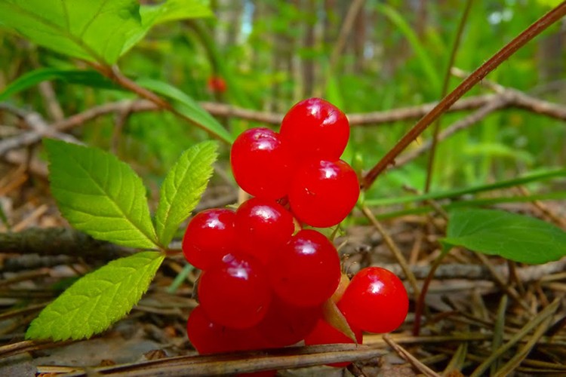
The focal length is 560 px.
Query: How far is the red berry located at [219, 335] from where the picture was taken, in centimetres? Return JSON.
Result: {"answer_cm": 6.1}
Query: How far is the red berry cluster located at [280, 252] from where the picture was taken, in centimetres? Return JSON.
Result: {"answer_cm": 5.7}
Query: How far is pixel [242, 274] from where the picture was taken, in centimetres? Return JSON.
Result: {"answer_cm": 5.6}
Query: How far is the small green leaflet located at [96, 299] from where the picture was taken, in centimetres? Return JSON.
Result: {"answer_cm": 6.2}
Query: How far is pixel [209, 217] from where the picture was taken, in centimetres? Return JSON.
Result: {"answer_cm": 6.0}
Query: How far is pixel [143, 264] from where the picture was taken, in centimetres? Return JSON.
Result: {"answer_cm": 6.4}
